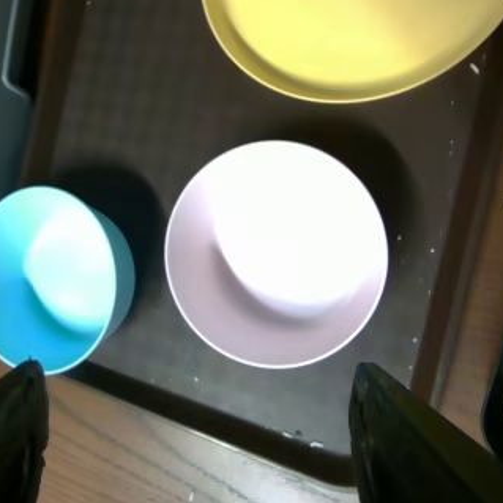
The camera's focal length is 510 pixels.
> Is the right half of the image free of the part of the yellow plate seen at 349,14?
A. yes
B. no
B.
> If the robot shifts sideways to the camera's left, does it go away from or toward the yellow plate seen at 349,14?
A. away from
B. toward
A.
